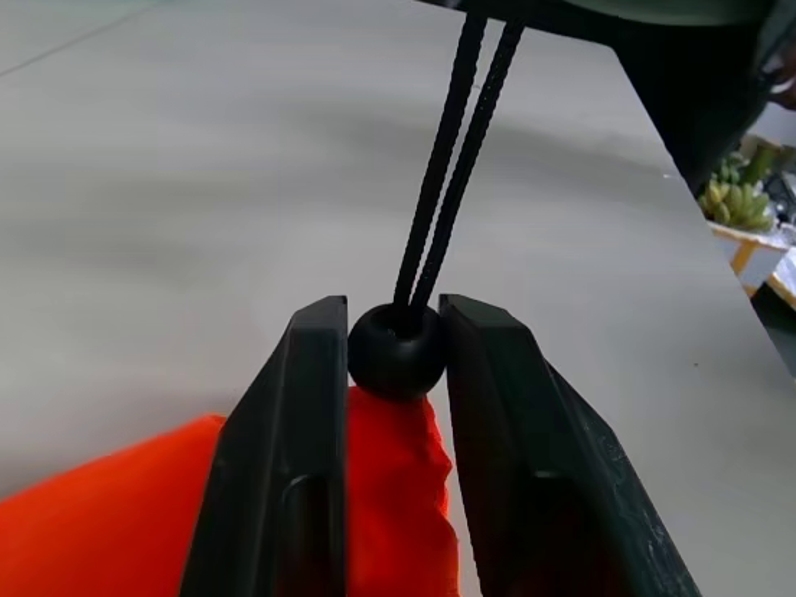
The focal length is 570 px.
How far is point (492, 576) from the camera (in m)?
0.070
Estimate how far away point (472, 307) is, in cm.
9.3
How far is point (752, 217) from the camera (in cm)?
123.8
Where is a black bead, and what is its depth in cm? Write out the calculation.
Pixel: (397, 364)
Endpoints: (396, 313), (396, 400)
Size in the image = 400 − 313 = 87 px
True size ≈ 1.4 cm
Depth = focal length × true size ÷ size in the image = 570 × 1.4 ÷ 87 = 9.2 cm
